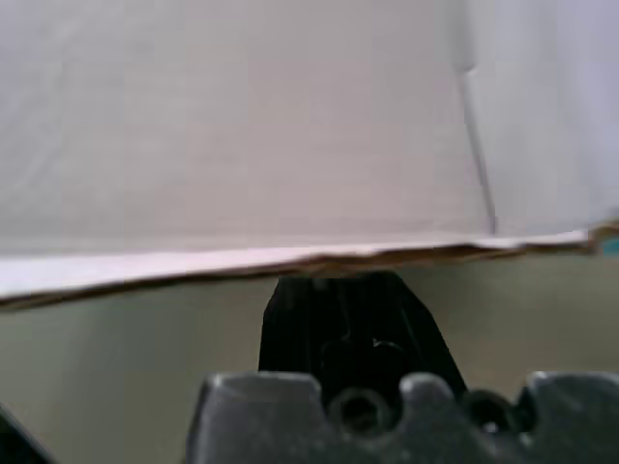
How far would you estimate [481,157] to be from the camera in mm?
171

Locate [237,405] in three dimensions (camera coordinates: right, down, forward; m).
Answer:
(-0.008, 0.022, 0.047)

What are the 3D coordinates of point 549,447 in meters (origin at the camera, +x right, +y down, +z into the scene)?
(0.028, 0.025, 0.044)

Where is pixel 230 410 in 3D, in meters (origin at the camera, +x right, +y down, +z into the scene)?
(-0.009, 0.022, 0.046)

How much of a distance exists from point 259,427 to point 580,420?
0.04 metres

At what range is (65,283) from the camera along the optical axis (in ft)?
0.27

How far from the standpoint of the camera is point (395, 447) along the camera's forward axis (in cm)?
4.4

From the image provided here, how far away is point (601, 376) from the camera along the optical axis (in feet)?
0.17

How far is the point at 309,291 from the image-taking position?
0.07 m

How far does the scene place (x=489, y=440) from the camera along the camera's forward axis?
43 mm

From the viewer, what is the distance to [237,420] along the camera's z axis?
1.80 inches

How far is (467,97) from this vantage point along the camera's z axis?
6.78 inches

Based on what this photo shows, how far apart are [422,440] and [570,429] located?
0.063 feet

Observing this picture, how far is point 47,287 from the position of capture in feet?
0.27
